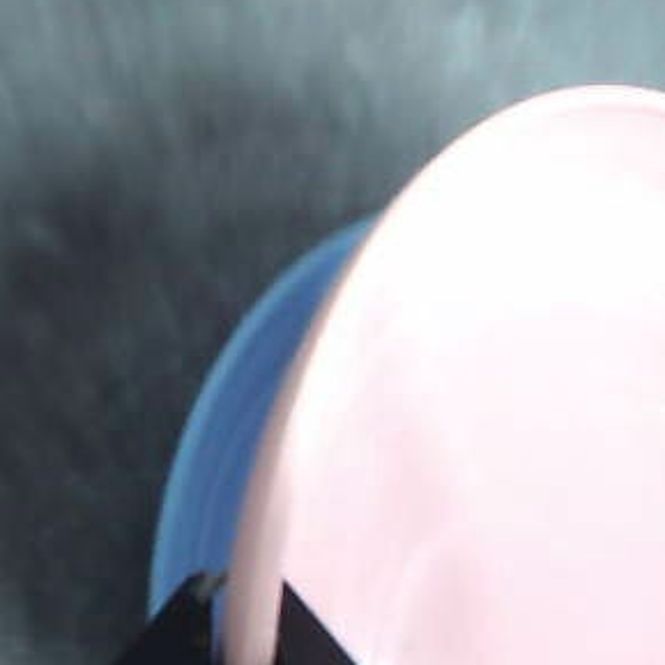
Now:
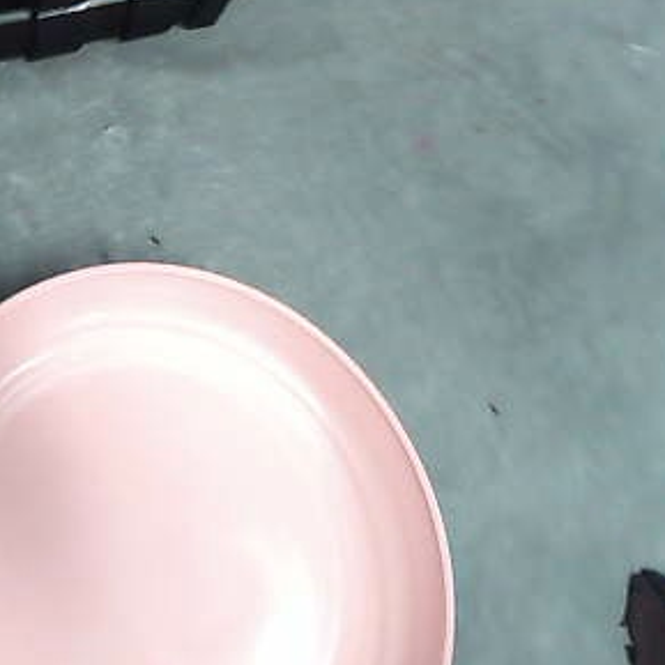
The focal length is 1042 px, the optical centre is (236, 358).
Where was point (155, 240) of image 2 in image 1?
hidden
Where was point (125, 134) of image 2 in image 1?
[480, 24]
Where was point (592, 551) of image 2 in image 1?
out of view
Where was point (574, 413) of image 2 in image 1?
out of view
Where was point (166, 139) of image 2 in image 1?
[526, 40]
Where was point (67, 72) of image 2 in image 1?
out of view
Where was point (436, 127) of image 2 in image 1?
out of view
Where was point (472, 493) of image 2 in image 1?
out of view
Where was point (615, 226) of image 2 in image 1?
out of view
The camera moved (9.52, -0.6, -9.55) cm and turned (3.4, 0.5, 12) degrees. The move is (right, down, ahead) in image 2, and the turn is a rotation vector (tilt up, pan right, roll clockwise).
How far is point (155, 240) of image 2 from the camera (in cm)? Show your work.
In image 1: hidden, so can't triangulate
Estimated depth ≈ 40.9 cm
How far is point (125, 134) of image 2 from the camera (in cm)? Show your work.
In image 1: (480, 24)
Lens distortion: small
Without the rotation = (480, 24) rotated by (-3.4, -0.5, -12) degrees = (399, 50)
Shift in x = 399 - 125 = 274 px
Pixels from centre = 399 - 236 = 163 px
Depth = (focal length · move right - pixels from centre · move ahead) / shift = (1042 · 9.52 - 163 · (-9.55)) / 274 = (9919.84 - (-1556.65)) / 274 = 11476.49 / 274 = 41.9 cm
